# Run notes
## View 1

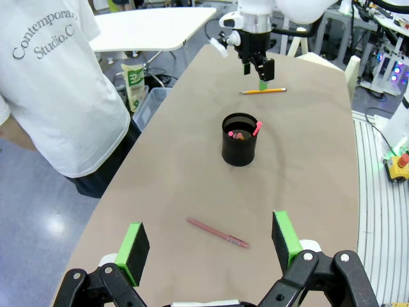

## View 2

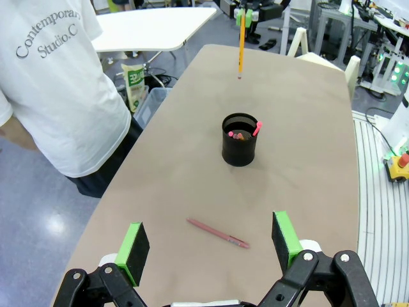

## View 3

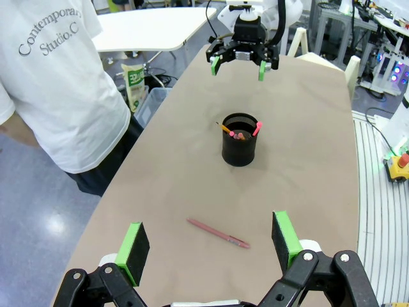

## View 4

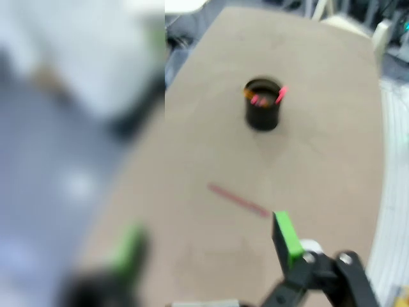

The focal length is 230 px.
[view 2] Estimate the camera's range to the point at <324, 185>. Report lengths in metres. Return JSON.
{"answer_m": 0.51}

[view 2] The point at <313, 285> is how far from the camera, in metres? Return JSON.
{"answer_m": 0.09}

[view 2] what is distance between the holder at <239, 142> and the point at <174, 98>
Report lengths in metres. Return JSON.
{"answer_m": 0.33}

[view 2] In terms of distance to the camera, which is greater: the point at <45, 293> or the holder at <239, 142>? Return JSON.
{"answer": "point at <45, 293>"}

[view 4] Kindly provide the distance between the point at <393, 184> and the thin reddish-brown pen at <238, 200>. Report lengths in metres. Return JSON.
{"answer_m": 0.51}

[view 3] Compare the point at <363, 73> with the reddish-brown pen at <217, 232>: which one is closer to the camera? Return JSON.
{"answer": "reddish-brown pen at <217, 232>"}

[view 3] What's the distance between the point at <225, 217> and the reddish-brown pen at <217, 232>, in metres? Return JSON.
{"answer_m": 0.04}

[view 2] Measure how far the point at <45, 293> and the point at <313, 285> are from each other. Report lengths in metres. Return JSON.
{"answer_m": 1.84}

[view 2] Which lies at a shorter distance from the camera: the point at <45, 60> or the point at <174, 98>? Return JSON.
{"answer": "point at <45, 60>"}

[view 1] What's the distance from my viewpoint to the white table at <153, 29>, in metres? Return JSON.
{"answer_m": 1.09}

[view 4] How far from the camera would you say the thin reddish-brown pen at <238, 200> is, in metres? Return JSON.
{"answer_m": 0.47}

